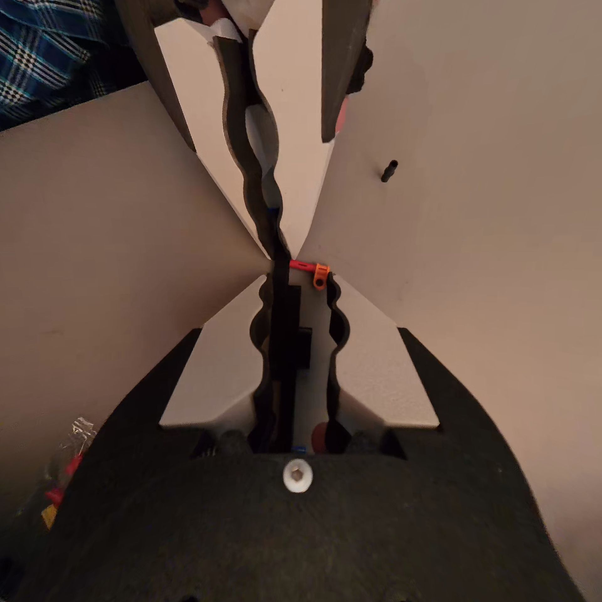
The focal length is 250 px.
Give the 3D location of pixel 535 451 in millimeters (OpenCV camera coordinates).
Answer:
(140, 90, 151)

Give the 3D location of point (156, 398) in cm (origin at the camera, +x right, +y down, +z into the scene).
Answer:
(-3.9, 2.6, 6.8)

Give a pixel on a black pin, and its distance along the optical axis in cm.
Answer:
(389, 171), 14.8 cm

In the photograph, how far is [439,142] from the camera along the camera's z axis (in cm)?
16.3

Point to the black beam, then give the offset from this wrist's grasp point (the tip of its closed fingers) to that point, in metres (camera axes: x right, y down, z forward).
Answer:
(282,325), offset (-0.012, 0.029, -0.005)

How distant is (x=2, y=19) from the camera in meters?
0.120

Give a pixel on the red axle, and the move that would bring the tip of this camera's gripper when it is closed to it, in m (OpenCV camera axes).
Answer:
(303, 264), offset (0.001, -0.007, 0.000)

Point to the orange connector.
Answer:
(320, 277)

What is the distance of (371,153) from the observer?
0.531ft

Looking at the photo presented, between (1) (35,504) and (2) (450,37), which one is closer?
(1) (35,504)

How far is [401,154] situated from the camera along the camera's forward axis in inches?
6.38

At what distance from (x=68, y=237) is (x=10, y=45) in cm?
9.3

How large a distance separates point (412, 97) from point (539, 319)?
0.163 m

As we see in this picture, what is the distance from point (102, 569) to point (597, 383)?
0.789 ft

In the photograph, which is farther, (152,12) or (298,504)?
(152,12)

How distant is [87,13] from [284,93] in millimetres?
131

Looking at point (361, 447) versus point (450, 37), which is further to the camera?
point (450, 37)

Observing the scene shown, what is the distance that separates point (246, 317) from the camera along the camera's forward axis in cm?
9.7

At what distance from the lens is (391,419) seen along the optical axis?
0.064 meters

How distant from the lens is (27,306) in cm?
15.2

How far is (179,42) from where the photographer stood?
9.3 cm
